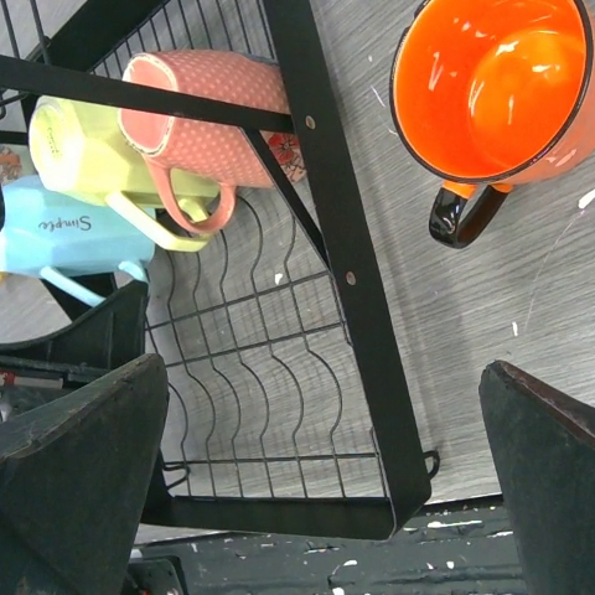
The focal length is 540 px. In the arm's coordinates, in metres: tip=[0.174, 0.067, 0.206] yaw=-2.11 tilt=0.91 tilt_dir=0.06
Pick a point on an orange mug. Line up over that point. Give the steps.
Orange mug: pixel (503, 87)
Going straight down, the gripper lands at: (529, 289)
Offset right in the picture ≈ -0.015 m
Offset up in the picture ≈ 0.110 m
Picture right, in the arm's axes = (cos(yaw), sin(yaw)) = (cos(-2.11), sin(-2.11)) = (-0.513, -0.858)
Picture up, in the arm's axes = (-sin(yaw), cos(yaw)) = (0.858, -0.513)
Move = offset right × picture right + offset up × picture up = -0.015 × (-0.513, -0.858) + 0.110 × (0.858, -0.513) = (0.102, -0.044) m
Target = tip + move = (0.174, 0.067) + (0.102, -0.044) = (0.276, 0.023) m
Length of the move = √(0.102² + (-0.044)²) = 0.111 m
Lined up before the move (within 0.02 m)? 0.111 ≥ 0.02, so no
